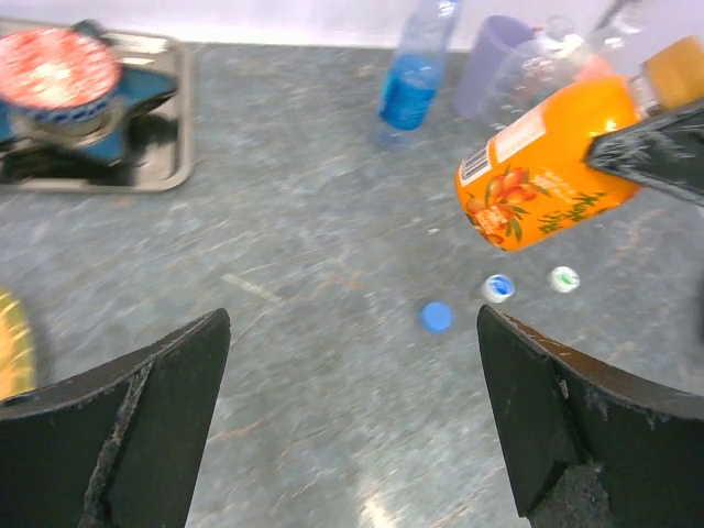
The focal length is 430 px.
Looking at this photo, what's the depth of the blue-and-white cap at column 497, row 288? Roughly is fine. Maybe 497 millimeters.
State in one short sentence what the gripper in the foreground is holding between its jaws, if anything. The gripper in the foreground isn't holding anything.
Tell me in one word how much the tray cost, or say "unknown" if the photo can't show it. Unknown
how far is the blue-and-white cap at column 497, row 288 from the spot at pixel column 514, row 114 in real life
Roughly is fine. Estimated: 211 millimeters.
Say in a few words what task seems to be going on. Sorting bottles and caps
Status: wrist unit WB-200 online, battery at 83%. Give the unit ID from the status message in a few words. Wrist unit WB-200
